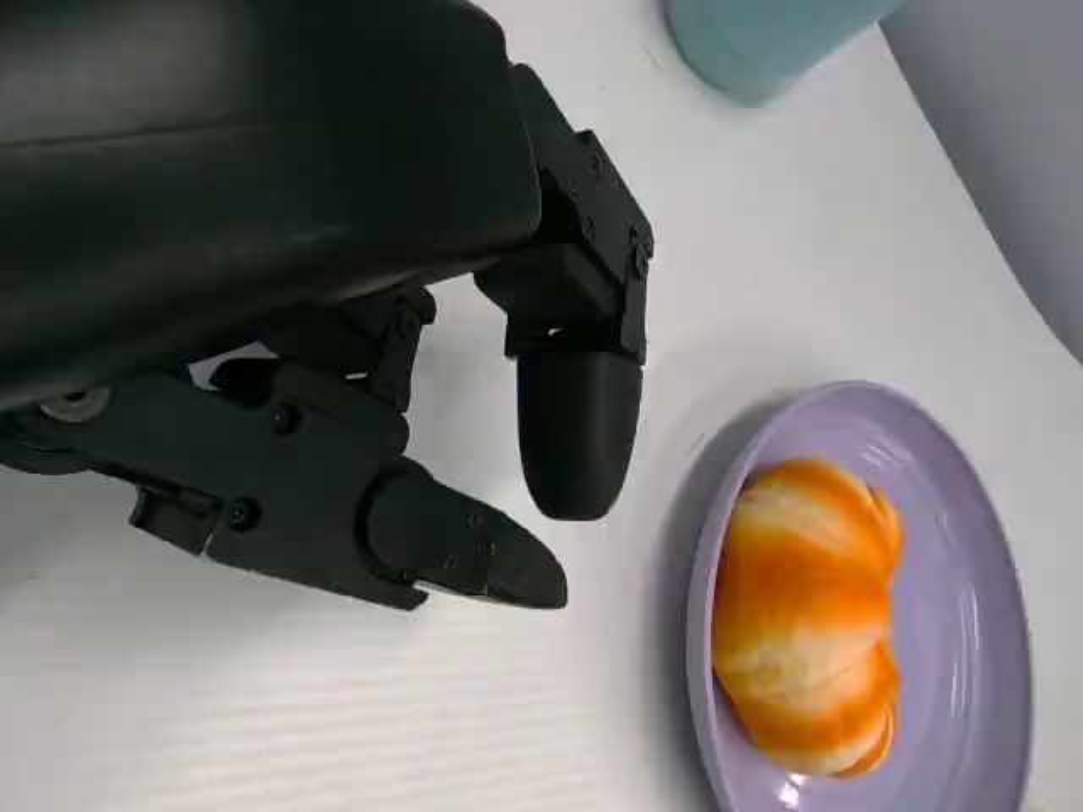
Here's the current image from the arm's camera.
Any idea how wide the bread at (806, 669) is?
Probably around 5.5 cm.
